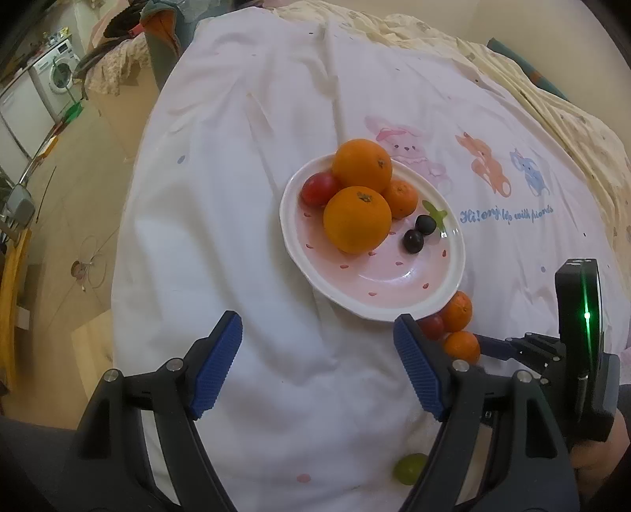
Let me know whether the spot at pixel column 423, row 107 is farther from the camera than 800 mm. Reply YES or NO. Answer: NO
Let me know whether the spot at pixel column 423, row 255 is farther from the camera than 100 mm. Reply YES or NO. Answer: YES
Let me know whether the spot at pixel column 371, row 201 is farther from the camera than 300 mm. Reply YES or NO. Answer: NO
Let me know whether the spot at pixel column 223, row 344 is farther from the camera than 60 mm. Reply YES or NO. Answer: YES
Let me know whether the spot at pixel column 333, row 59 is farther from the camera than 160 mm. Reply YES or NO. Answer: YES
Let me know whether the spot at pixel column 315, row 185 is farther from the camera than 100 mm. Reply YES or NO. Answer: YES
